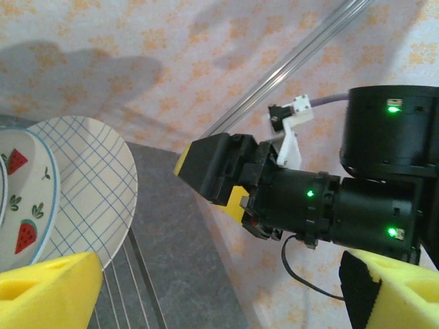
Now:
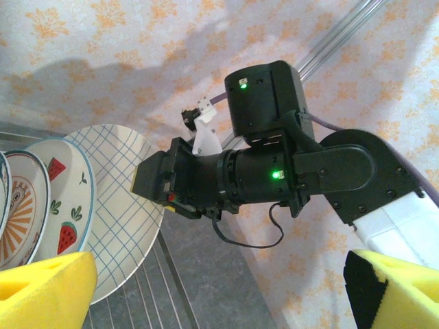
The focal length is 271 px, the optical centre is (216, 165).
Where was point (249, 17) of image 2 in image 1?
[233, 10]
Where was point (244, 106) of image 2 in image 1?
moved
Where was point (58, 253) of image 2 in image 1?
[16, 252]
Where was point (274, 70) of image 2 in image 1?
moved
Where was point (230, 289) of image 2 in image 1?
[201, 284]
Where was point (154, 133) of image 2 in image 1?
[131, 123]
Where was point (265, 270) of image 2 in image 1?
[238, 265]
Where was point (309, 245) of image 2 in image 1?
[281, 242]
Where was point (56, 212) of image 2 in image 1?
[15, 209]
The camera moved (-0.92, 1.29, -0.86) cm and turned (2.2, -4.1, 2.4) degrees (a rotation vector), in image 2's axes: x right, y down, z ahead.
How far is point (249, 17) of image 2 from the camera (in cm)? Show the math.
Match in image 1: (233, 10)
Lens distortion: small
With the camera's turn undone = (233, 10) rotated by (-2.2, 4.1, -2.4) degrees = (246, 22)
Disparity in y = 22 - 17 = 5 px, too small to triangulate
Depth ≈ 56.1 cm
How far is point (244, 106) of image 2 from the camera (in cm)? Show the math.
Match in image 1: it moved, so can't triangulate
Depth ≈ 24.0 cm
